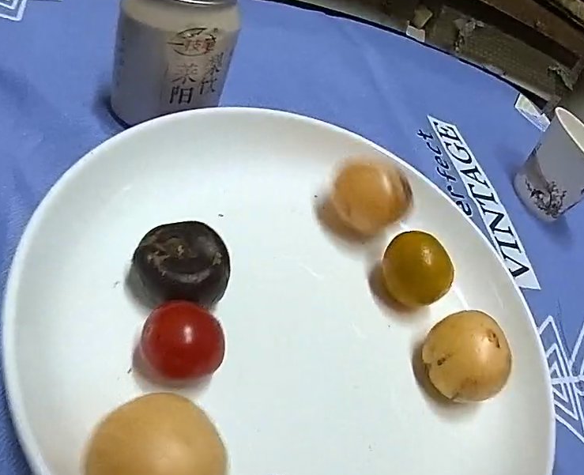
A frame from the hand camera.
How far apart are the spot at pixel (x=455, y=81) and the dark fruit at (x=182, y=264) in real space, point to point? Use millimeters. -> 434
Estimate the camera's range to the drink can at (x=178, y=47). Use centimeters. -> 22.8
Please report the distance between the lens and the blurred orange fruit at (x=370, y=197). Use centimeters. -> 24.1
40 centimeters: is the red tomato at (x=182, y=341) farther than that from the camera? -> no
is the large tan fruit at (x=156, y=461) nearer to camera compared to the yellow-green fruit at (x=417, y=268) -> yes
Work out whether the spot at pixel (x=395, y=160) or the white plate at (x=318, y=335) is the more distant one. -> spot at pixel (x=395, y=160)
